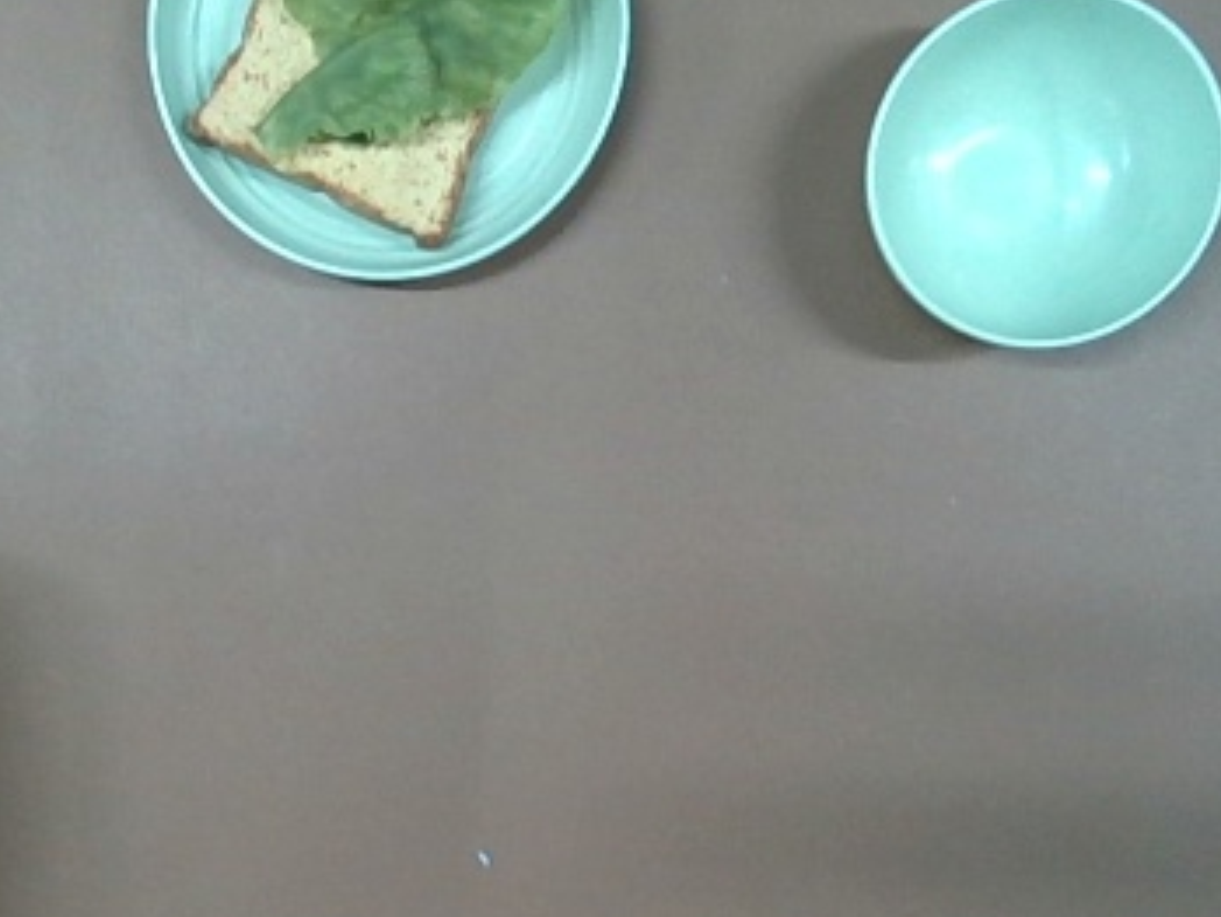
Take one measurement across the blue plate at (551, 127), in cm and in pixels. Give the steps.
Physical span ≈ 19.8 cm
Opposite edges: (148, 35), (627, 35)
Span in the image = 627 − 148 = 479 px
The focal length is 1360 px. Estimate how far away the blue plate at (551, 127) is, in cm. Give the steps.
Distance = focal length × physical span / span in the image = 1360 × 19.8 / 479 = 56.2 cm
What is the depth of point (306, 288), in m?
0.591
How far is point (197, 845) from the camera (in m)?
0.629
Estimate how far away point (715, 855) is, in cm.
61.1
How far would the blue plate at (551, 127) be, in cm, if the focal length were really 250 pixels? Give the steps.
Distance = focal length × physical span / span in the image = 250 × 19.8 / 479 = 10.3 cm
